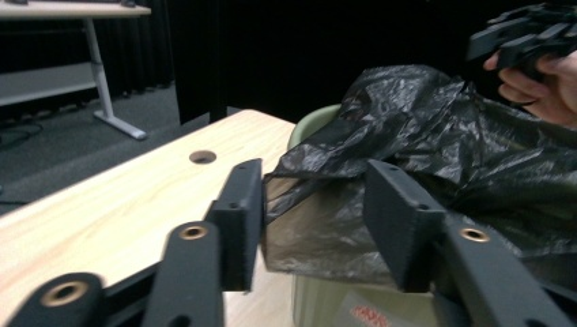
Operator: Okay, the spot at pixel 83,179 versus the spot at pixel 442,250: which one's closer to the camera?
Robot: The spot at pixel 442,250.
Operator: Depth estimate for the spot at pixel 219,52, please. A rough figure will do.
Robot: 165 cm.
Operator: In this picture, how far from the camera is the spot at pixel 168,91? A rough figure will do.
Robot: 257 cm.
